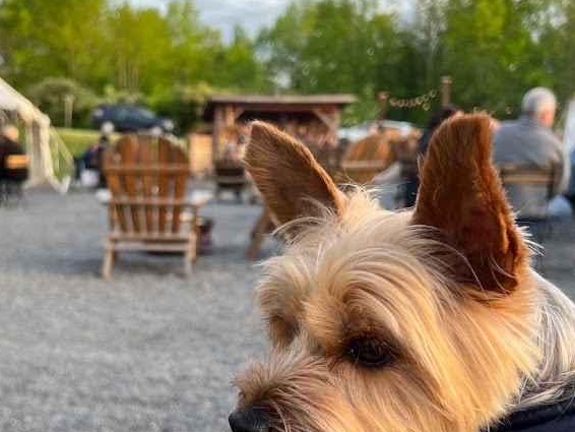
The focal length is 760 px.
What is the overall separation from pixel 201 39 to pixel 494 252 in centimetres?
7802

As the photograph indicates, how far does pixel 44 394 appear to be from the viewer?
16.6 ft

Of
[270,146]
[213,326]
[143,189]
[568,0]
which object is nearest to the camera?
[270,146]

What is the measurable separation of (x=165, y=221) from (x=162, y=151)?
1039 millimetres

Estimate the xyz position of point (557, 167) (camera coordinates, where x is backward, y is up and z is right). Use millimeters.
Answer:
(-9929, 580, 3309)

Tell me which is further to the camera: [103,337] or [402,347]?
[103,337]

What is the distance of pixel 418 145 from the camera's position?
11271 millimetres

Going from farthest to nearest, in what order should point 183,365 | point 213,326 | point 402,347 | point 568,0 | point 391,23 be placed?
point 391,23
point 568,0
point 213,326
point 183,365
point 402,347

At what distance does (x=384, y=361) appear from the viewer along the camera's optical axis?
1.66m

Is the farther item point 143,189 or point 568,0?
point 568,0

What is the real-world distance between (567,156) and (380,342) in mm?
9171

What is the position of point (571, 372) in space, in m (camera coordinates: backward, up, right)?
(-1.65, -0.33, 0.59)

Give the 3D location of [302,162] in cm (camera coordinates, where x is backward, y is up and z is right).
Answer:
(-194, 13, 3)

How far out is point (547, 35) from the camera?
5828 cm

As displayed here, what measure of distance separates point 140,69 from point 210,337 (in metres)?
65.3

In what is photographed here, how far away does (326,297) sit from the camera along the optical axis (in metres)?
1.67

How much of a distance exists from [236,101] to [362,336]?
107 ft

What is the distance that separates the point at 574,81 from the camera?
55877 mm

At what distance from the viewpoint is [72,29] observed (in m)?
64.0

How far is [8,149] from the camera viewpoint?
19.2 m

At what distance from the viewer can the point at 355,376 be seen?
168 cm

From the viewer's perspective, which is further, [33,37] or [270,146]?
[33,37]

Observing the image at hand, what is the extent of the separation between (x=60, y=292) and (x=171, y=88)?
192 feet
